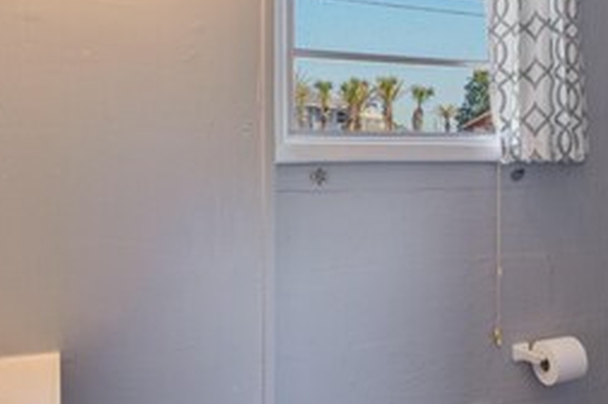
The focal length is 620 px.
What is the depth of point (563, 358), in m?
1.713
